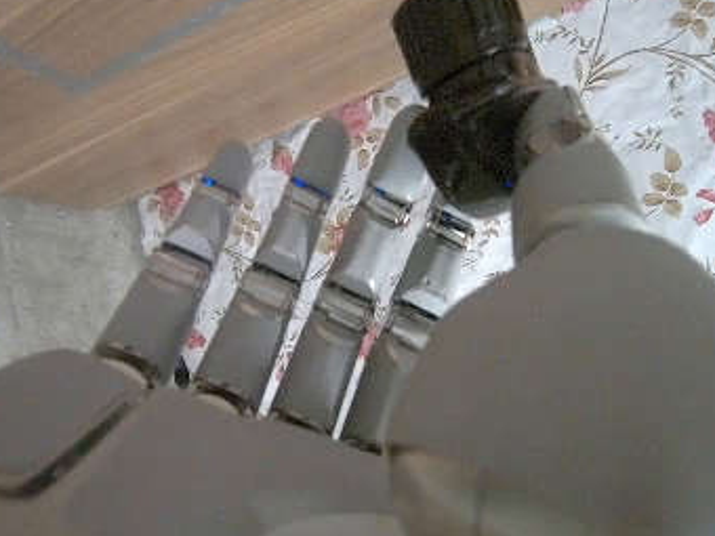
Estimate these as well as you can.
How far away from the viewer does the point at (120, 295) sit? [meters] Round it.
0.72 meters.
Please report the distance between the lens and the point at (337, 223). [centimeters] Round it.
66 centimeters.
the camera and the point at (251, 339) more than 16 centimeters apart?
No.
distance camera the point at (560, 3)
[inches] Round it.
22 inches.
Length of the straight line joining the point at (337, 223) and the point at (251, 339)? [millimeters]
547 millimeters.
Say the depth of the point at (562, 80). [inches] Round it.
23 inches.
